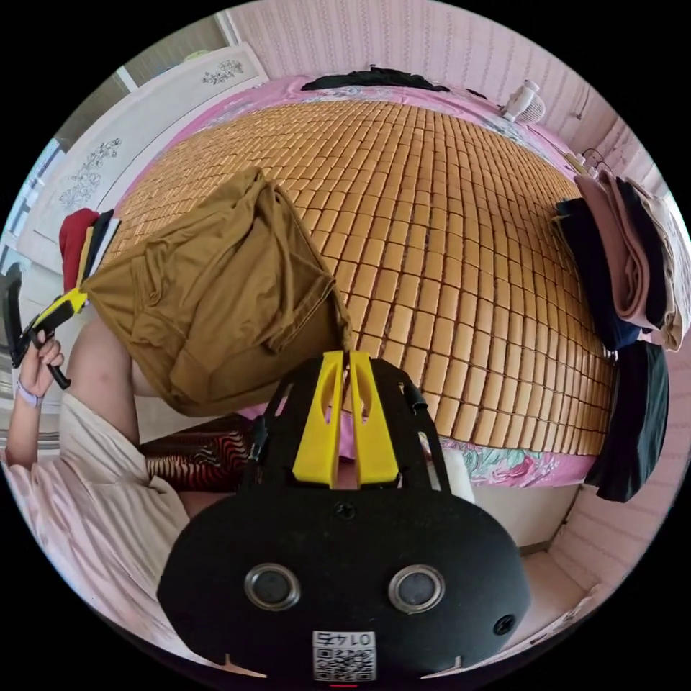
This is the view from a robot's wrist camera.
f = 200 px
camera to the spot at pixel (294,330) distance pls
Report lengths in inches.
Answer: 7.3
Give the depth of the spot at pixel (391,227) relative to the camera. Report lengths in inches.
Answer: 8.0
How far from the camera would you say the spot at pixel (347,265) is in inches?
Answer: 7.8
Can you tell if the spot at pixel (471,365) is more than 10 in away from the camera?
Answer: nope
Is it the case that the spot at pixel (299,398) lies farther from the camera than the spot at pixel (476,455)?
Answer: nope
